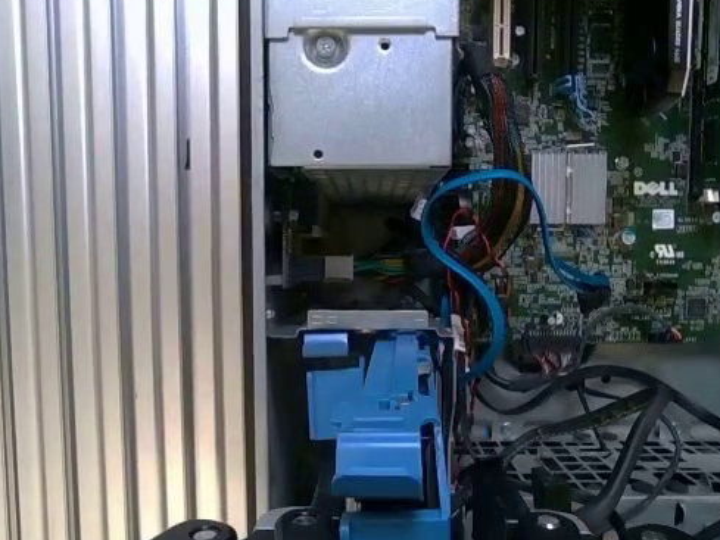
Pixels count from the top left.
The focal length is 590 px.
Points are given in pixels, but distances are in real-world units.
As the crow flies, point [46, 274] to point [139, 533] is 7 inches.
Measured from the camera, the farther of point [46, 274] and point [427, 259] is point [46, 274].
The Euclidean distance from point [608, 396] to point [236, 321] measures 9 inches.
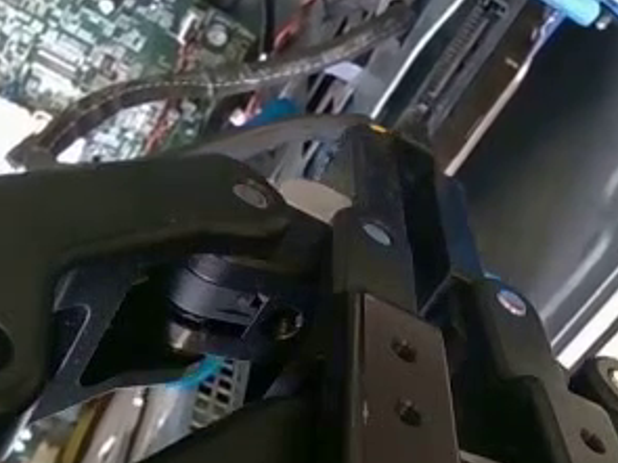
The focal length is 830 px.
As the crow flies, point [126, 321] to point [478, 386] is 2 inches.
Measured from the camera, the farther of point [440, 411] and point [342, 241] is point [342, 241].
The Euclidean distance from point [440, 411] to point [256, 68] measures 5 inches.
